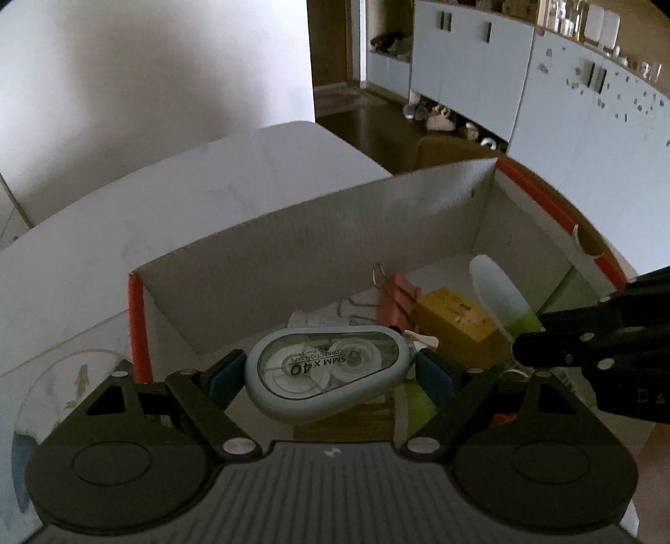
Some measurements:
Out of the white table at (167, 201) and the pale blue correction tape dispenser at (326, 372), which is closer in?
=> pale blue correction tape dispenser
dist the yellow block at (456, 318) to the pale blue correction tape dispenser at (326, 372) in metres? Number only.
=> 0.112
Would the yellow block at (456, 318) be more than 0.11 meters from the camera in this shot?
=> Yes
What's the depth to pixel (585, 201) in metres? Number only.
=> 1.185
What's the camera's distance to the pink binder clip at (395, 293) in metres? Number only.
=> 0.228
